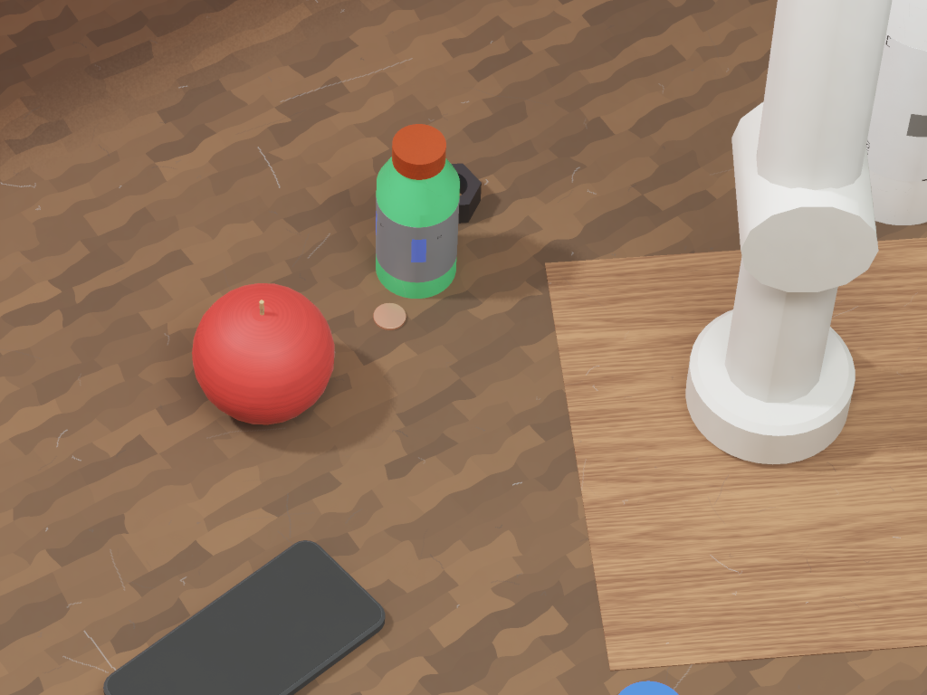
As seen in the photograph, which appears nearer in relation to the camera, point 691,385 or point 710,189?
point 691,385

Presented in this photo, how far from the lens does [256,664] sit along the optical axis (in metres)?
1.614

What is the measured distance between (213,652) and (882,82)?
1.627 feet

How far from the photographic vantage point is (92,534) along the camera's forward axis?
1.671 metres

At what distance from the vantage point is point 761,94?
188.1cm

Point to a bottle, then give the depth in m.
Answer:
(416, 214), 1.717 m

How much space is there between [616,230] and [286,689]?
371mm

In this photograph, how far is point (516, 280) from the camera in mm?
1787

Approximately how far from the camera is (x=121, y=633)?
5.356 feet

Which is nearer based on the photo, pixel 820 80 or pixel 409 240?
pixel 820 80

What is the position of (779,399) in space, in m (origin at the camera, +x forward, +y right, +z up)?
(1.691, 0.174, -0.029)

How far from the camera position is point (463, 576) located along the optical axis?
1.661 metres

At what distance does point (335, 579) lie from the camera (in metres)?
1.648

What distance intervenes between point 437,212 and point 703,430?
0.192 m

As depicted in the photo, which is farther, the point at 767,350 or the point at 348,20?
the point at 348,20

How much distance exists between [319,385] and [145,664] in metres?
0.186

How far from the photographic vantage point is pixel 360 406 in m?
1.728

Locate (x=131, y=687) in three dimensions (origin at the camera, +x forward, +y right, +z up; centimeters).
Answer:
(160.3, -17.3, -17.7)
